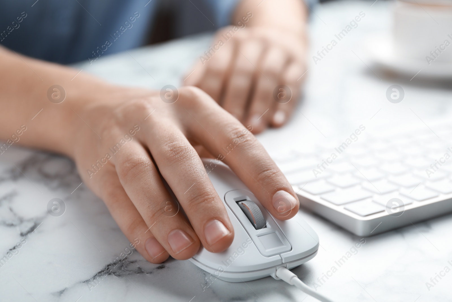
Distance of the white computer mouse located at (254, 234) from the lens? It's roughly 30.3 cm from the lens.
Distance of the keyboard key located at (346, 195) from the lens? It's roughly 34.3 cm from the lens.
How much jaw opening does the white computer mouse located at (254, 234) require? About 6.0 cm, judging by the image.
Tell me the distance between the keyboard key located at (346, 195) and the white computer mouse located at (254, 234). About 7.5 cm, straight-line.
